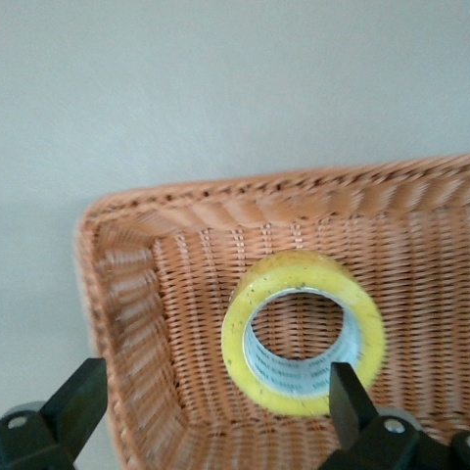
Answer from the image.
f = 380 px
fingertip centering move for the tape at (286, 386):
Right 42 millimetres / down 56 millimetres.
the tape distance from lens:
279 millimetres.
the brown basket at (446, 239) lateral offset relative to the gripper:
Right 168 millimetres.
